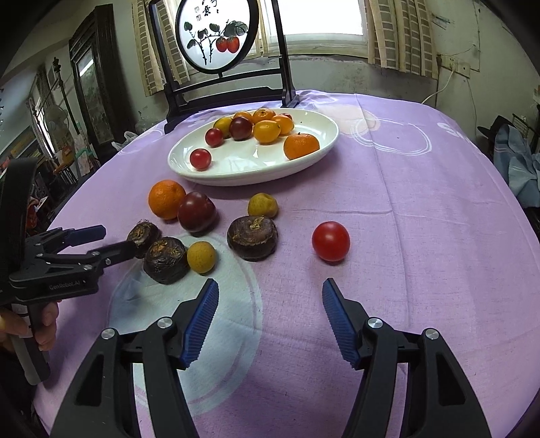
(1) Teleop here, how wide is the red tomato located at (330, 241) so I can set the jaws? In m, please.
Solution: approximately 0.029 meters
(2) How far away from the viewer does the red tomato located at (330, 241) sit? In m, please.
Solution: approximately 0.146 meters
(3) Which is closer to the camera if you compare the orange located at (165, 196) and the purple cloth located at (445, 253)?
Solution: the purple cloth
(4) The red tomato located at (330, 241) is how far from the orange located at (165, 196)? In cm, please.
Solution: approximately 16.8 centimeters
